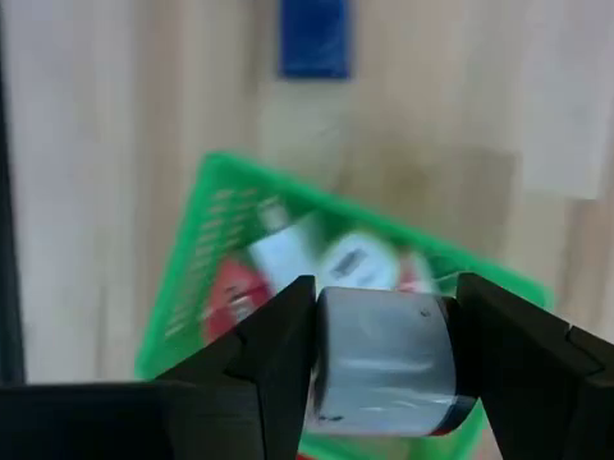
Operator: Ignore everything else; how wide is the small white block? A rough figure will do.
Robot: I'd estimate 3 cm.
